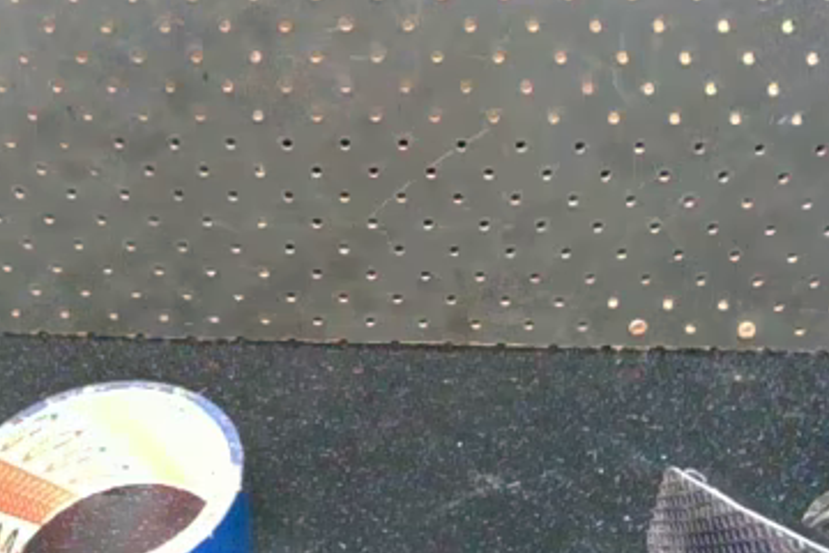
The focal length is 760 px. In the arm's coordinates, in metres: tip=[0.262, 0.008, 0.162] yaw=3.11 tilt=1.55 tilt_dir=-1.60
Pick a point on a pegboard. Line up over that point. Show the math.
Pegboard: at (572, 86)
Spot straight below the gripper: below the image
Gap right in the image ≈ 0.105 m
Gap up in the image ≈ 0.244 m
Image right, in the arm's axes = (cos(yaw), sin(yaw)) = (cos(3.11), sin(3.11)) = (-1.000, 0.032)
Image up, in the arm's axes = (-sin(yaw), cos(yaw)) = (-0.032, -1.000)
Move = gap right × image right + gap up × image up = 0.105 × (-1.000, 0.032) + 0.244 × (-0.032, -1.000) = (-0.113, -0.241) m
Target = tip + move = (0.262, 0.008) + (-0.113, -0.241) = (0.149, -0.233) m
Distance to move = √((-0.113)² + (-0.241)²) = 0.266 m
Lined up already (within 0.02 m)? 0.266 ≥ 0.02, so no
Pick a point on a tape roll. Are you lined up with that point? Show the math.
Tape roll: at (100, 496)
Spot straight below the gripper: below the image
Gap right in the image ≈ -0.088 m
Gap up in the image ≈ 0.137 m
Image right, in the arm's axes = (cos(yaw), sin(yaw)) = (cos(3.11), sin(3.11)) = (-1.000, 0.032)
Image up, in the arm's axes = (-sin(yaw), cos(yaw)) = (-0.032, -1.000)
Move = gap right × image right + gap up × image up = -0.088 × (-1.000, 0.032) + 0.137 × (-0.032, -1.000) = (0.084, -0.140) m
Target = tip + move = (0.262, 0.008) + (0.084, -0.140) = (0.346, -0.132) m
Distance to move = √(0.084² + (-0.140)²) = 0.163 m
Lined up (within 0.02 m)? 0.163 ≥ 0.02, so no
